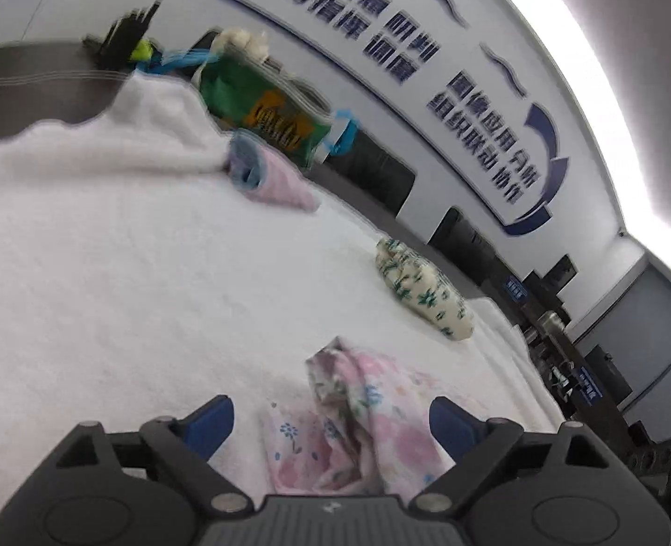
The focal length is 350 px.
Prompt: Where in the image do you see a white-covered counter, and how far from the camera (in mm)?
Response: (100, 280), 163 millimetres

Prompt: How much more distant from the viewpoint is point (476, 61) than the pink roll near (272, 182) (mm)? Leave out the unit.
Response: 1847

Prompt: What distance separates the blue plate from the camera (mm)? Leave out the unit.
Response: Not in the image

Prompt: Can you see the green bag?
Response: Yes

